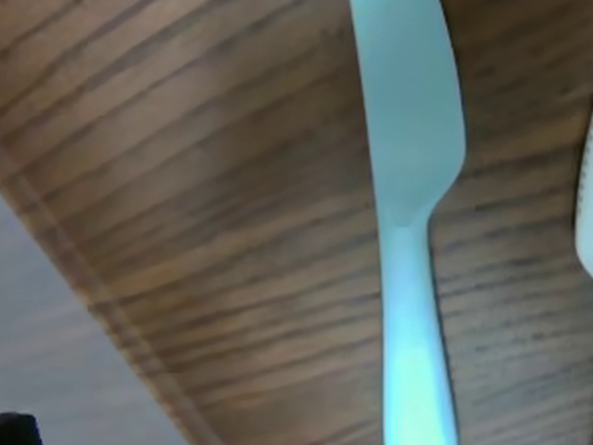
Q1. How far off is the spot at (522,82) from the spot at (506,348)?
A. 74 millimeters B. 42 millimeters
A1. A

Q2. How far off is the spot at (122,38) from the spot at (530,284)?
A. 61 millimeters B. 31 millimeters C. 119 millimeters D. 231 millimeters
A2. C

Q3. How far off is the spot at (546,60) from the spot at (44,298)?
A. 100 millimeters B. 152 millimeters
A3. B

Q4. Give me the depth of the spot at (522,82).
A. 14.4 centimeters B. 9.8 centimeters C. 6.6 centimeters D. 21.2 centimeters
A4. A

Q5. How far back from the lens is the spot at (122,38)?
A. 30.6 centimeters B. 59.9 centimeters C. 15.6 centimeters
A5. C

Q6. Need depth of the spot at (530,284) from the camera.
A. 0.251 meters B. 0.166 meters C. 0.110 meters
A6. B

